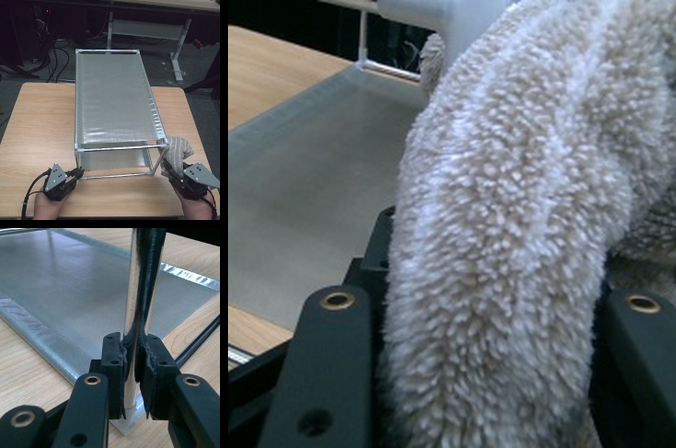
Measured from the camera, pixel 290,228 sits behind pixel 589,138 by 23.5 cm.
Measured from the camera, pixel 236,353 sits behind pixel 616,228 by 14.7 cm.
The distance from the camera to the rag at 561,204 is 6.9 cm.
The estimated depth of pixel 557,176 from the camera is 7.0 cm.
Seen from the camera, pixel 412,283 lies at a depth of 6.8 cm.
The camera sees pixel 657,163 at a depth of 7.8 cm.
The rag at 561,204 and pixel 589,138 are 1.4 cm apart.
